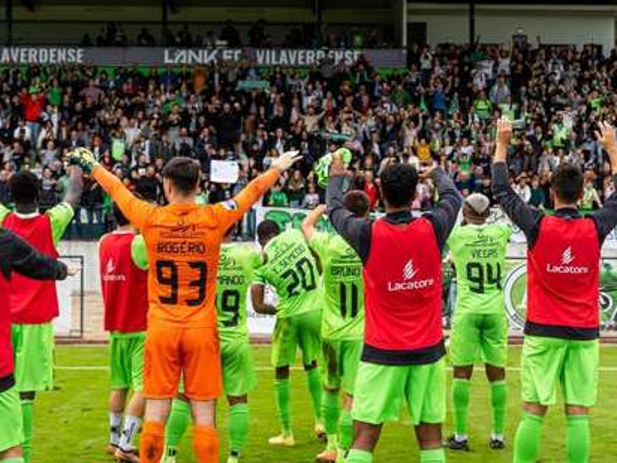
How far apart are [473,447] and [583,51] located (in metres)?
26.8

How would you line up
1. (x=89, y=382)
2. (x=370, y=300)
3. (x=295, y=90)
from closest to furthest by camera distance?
(x=370, y=300)
(x=89, y=382)
(x=295, y=90)

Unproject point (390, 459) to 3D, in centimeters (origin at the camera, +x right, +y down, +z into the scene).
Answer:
(70, 198, 974)

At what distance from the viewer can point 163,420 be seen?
25.2 ft

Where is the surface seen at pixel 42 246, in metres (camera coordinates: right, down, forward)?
(-2.14, 0.12, 8.81)

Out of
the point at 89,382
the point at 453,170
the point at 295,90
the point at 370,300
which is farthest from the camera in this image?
the point at 295,90

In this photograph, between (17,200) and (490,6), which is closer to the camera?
(17,200)

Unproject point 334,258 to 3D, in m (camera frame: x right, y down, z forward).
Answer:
(0.21, 0.22, 9.28)

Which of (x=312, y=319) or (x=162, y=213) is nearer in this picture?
(x=162, y=213)

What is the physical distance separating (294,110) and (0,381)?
25171mm

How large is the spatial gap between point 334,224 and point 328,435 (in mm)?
3221

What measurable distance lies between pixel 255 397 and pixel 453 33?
2689 centimetres

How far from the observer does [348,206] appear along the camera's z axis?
25.7ft

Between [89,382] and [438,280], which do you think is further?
[89,382]

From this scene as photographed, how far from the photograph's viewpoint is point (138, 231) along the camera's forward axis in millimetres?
7702

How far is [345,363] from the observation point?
9.39 meters

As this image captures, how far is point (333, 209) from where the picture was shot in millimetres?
7246

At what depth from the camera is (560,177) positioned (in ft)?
26.2

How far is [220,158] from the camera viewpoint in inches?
1123

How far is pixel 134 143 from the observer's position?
29.3m

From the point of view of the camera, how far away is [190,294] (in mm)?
7551

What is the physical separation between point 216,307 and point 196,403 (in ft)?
3.70

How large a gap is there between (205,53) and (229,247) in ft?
82.0
